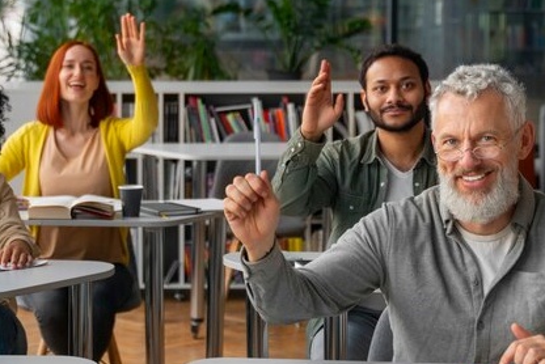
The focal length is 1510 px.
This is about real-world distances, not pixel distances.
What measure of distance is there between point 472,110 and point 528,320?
1.31ft

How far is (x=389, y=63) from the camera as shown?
4081 millimetres

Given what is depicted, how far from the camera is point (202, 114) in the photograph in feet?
26.6

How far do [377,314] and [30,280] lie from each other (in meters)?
0.96

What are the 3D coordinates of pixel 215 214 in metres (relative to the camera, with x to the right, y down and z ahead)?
(-0.19, 0.11, 5.01)

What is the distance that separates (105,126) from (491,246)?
8.79ft

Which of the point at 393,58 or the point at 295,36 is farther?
the point at 295,36

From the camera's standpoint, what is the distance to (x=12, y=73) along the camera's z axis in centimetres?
877

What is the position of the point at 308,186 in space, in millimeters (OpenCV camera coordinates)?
(97, 12, 4098)

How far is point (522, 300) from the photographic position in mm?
2791

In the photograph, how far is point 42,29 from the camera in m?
9.15

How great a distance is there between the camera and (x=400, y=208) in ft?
9.56

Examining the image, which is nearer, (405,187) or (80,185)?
(405,187)

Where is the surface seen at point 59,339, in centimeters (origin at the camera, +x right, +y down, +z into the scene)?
(-68, 51, 481)

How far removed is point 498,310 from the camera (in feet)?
9.18

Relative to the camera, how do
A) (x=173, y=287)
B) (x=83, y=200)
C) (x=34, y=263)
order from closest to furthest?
(x=34, y=263) → (x=83, y=200) → (x=173, y=287)

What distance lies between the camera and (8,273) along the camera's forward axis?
3.70m

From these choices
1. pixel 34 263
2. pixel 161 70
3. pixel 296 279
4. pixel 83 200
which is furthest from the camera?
pixel 161 70

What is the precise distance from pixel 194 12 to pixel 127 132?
17.1ft

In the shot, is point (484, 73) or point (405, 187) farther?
point (405, 187)

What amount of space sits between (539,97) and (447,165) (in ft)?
27.4

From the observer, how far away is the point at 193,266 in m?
7.24

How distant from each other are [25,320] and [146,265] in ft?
8.61
